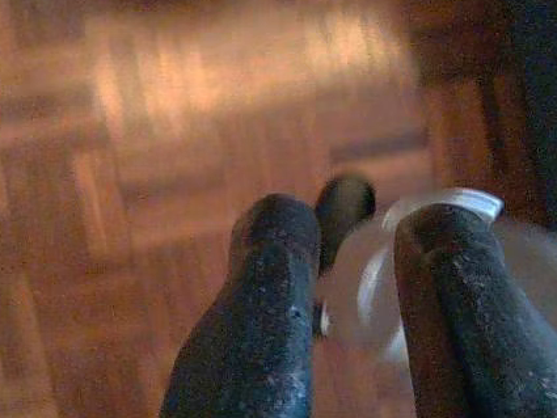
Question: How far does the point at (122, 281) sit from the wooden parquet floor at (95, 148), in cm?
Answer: Roughly 16.0 centimeters in a straight line.

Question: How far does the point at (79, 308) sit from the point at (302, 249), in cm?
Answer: Roughly 62.2 centimeters in a straight line.

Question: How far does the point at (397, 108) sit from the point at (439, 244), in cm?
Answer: Roughly 57.3 centimeters in a straight line.

